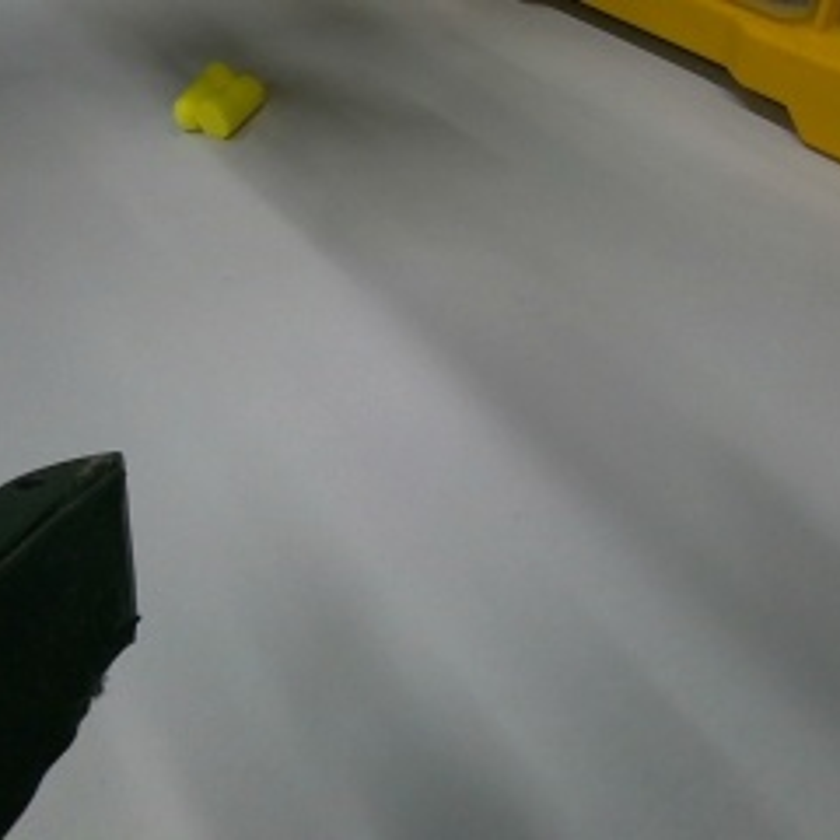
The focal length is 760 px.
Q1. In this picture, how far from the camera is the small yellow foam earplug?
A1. About 24.2 centimetres

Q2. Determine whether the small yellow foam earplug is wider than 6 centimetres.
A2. No

